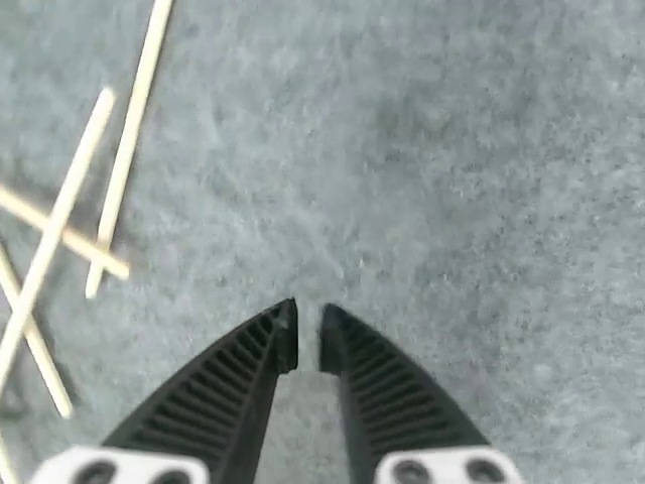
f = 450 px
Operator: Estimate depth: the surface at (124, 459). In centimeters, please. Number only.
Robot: 7.3
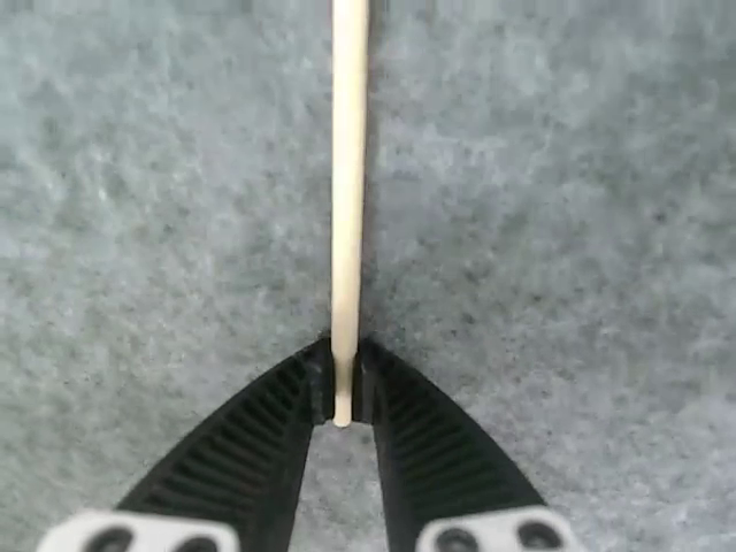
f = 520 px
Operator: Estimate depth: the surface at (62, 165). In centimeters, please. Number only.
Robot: 9.9
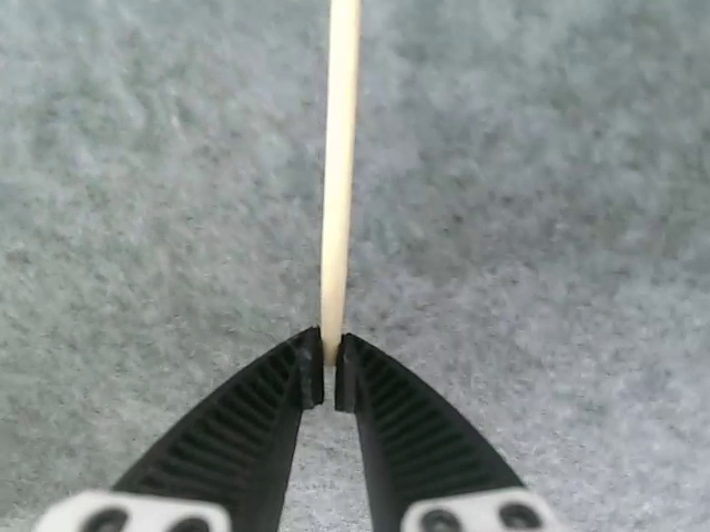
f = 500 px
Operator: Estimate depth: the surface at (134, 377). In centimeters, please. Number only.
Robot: 17.4
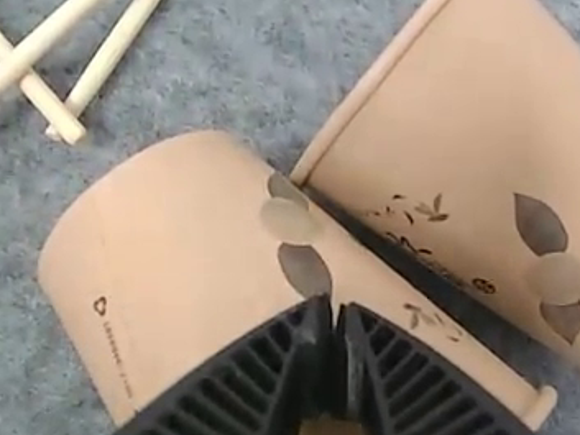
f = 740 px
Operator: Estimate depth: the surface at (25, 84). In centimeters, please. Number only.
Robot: 19.7
